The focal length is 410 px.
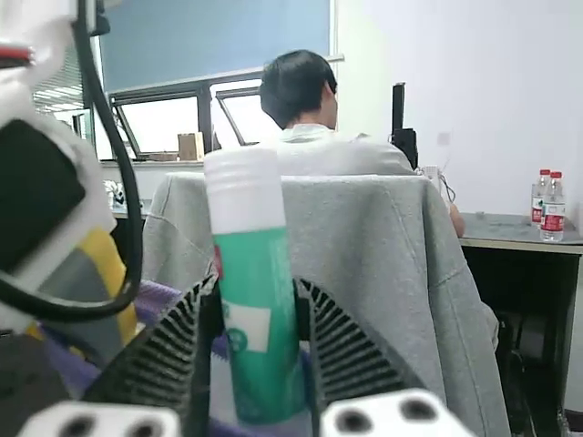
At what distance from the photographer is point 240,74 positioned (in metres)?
2.266

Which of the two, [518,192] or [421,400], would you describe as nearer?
[421,400]

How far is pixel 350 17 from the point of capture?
1.982 meters

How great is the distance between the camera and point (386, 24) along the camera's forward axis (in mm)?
1893

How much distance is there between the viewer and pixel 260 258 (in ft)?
0.373

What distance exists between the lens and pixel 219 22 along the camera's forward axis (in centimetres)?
228.9

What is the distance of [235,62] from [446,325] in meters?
2.085

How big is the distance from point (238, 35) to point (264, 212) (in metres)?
2.382

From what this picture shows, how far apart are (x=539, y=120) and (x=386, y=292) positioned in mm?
1421

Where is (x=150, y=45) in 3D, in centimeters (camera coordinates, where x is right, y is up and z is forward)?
(-91.0, 105.9, 252.5)

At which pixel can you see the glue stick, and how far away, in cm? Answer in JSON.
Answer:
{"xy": [256, 301], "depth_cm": 11.3}

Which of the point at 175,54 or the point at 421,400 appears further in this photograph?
the point at 175,54

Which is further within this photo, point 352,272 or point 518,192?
point 518,192

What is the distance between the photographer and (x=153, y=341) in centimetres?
9.5

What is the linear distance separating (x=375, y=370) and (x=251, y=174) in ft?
0.196

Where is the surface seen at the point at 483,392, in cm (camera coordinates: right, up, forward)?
(24.5, -23.2, 55.0)

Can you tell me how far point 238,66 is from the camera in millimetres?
2284

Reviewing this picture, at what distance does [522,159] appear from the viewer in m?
1.658
